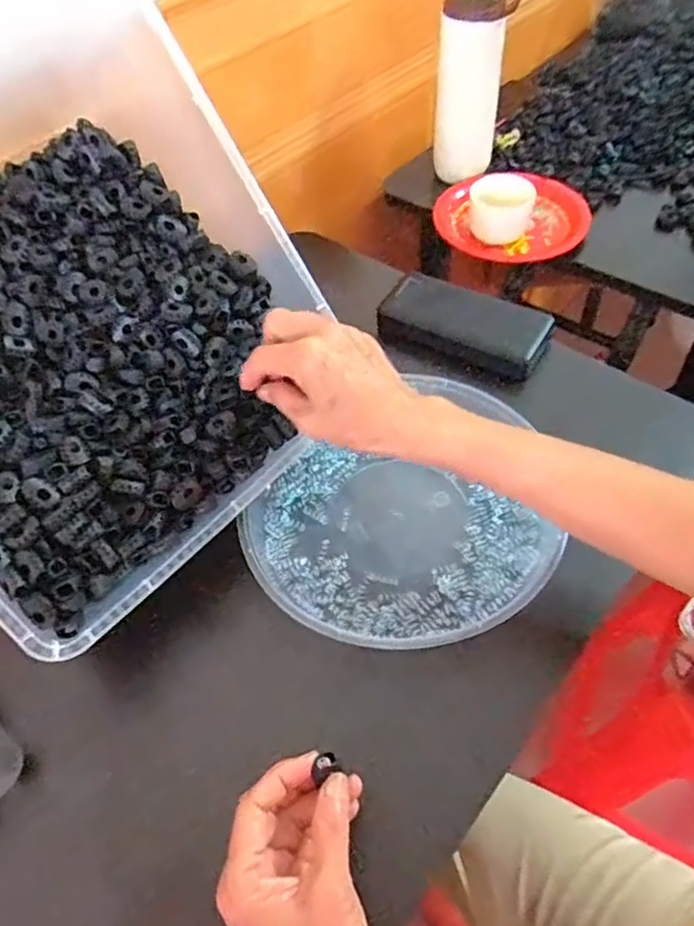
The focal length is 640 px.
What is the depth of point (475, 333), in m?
0.593
